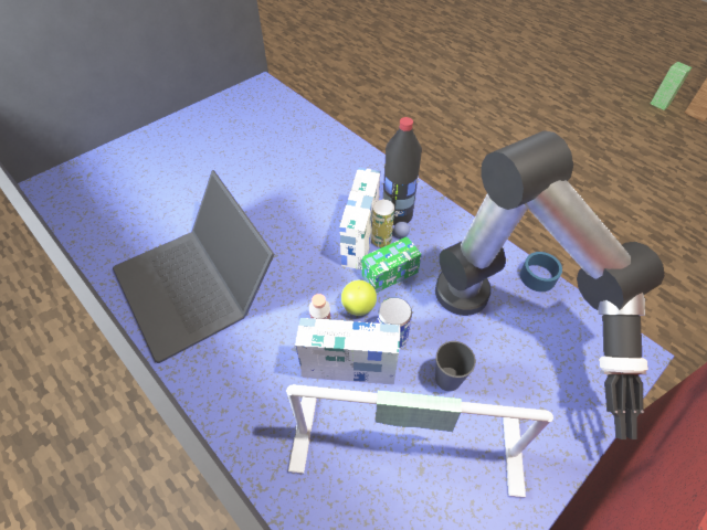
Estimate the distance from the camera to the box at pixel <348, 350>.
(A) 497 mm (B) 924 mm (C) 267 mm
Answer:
(B) 924 mm
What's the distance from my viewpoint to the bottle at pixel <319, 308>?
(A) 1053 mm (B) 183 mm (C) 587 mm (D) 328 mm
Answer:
(A) 1053 mm
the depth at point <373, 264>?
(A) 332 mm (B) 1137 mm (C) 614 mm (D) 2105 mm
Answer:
(B) 1137 mm
